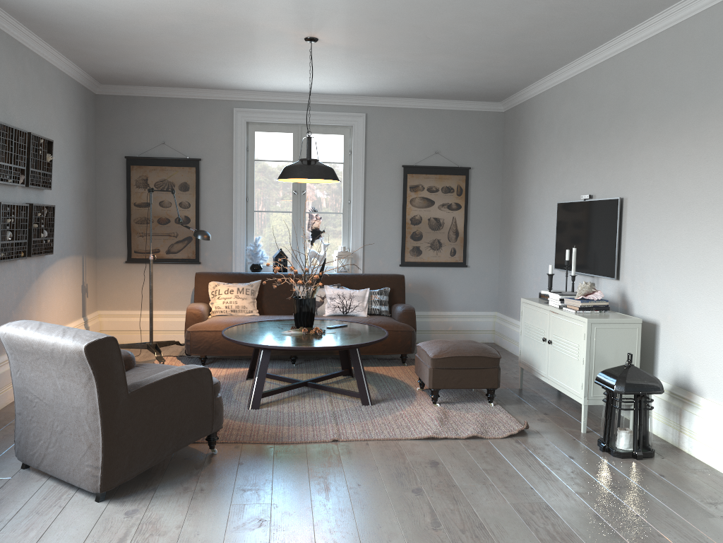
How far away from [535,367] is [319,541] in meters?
2.74

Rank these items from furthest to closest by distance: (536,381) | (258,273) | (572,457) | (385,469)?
1. (258,273)
2. (536,381)
3. (572,457)
4. (385,469)

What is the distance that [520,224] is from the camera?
6628 mm

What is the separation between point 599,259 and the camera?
4866 millimetres

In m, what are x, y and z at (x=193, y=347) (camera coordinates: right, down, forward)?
(-1.50, 0.72, 5.62)

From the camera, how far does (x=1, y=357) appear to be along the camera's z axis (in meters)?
4.45

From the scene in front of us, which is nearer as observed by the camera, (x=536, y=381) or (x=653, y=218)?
(x=653, y=218)

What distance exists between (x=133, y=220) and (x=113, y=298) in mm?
871

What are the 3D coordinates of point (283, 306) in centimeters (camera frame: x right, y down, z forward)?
(-79, 39, 633)

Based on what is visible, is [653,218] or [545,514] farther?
[653,218]

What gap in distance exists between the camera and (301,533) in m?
2.71

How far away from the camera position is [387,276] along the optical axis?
257 inches

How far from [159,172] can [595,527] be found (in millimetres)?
5482

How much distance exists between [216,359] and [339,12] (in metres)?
3.42

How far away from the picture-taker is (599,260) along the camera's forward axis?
487 cm

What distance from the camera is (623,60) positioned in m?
4.63

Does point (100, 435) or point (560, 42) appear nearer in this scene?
point (100, 435)

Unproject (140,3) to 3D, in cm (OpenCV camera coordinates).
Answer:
(-144, -171, 406)

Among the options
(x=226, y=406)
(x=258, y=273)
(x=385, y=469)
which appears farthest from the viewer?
(x=258, y=273)

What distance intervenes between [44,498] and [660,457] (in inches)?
132

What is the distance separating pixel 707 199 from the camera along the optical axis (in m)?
3.69

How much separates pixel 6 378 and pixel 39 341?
70.2 inches

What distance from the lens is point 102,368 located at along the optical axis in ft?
9.51
